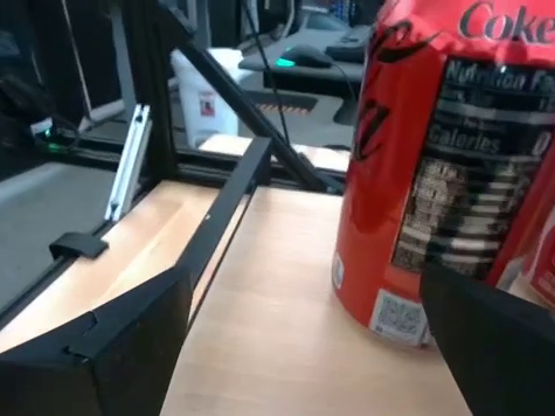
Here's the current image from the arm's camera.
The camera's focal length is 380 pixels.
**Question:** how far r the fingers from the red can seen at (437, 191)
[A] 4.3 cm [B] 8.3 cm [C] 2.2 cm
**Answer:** A

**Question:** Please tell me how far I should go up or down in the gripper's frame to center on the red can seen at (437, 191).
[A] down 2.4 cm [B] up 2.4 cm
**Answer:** B

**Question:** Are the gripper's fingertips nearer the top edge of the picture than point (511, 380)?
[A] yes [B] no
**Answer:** A

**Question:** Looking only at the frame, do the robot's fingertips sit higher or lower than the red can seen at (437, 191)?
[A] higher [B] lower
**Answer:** B

